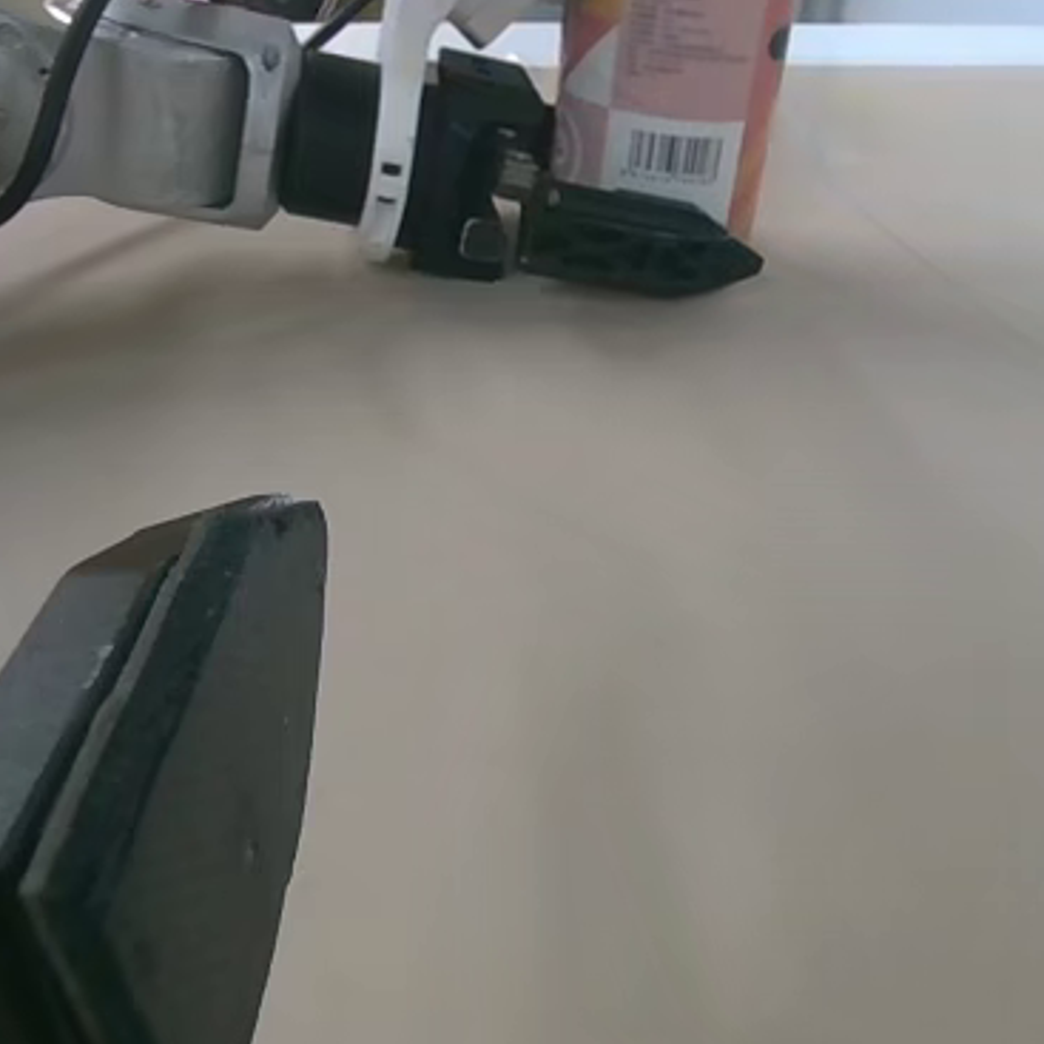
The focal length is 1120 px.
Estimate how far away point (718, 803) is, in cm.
18.0
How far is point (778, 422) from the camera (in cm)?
28.3
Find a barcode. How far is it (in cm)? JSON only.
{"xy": [661, 155], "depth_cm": 33.1}
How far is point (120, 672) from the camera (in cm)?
6.5
